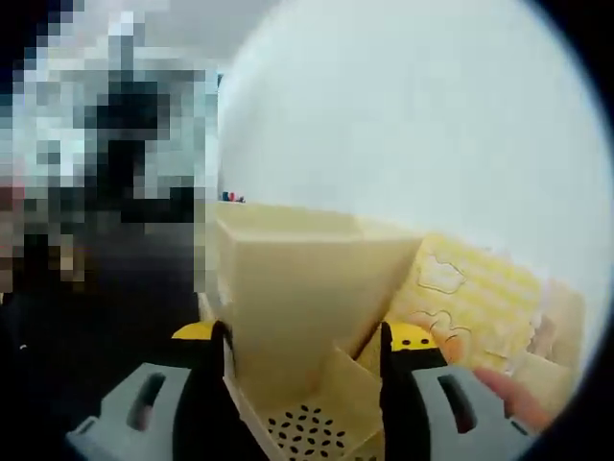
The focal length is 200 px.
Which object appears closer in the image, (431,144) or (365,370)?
(365,370)

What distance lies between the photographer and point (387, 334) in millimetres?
90

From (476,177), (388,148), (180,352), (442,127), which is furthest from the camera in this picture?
(388,148)

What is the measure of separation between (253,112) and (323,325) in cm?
79.2

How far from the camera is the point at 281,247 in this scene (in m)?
0.086

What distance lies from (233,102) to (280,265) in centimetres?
132.1

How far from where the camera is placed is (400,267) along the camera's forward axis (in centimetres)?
15.1

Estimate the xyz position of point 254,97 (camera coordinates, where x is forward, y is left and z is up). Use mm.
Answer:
(698, 212, 557)

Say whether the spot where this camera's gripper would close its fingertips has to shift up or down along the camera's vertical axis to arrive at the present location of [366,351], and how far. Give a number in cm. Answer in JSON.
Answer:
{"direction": "down", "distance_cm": 5.3}

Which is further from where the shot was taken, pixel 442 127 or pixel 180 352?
pixel 442 127

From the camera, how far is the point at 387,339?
0.087 metres

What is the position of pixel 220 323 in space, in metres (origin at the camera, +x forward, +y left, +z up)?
(0.100, 0.049, -0.053)

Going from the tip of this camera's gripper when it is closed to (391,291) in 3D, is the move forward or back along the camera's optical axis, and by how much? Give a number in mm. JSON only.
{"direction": "forward", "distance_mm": 25}

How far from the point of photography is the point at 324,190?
34.4cm

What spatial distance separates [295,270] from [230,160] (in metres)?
0.934

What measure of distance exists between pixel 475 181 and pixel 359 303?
0.564 ft

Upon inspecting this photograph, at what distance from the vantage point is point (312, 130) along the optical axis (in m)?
0.374

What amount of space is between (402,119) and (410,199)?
109 millimetres

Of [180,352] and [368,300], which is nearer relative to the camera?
[180,352]

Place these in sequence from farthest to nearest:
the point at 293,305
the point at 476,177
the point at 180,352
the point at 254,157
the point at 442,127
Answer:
the point at 254,157, the point at 442,127, the point at 476,177, the point at 293,305, the point at 180,352

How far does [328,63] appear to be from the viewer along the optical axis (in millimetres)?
331

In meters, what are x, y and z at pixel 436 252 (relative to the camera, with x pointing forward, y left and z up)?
(0.135, -0.103, -0.017)

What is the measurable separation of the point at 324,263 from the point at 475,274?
0.109 meters

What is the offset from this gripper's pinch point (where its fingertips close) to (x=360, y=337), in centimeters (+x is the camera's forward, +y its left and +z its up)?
(2.0, -3.4, -3.4)

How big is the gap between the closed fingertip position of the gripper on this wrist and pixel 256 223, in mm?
109

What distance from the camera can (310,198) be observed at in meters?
0.377

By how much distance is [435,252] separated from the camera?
0.136 meters
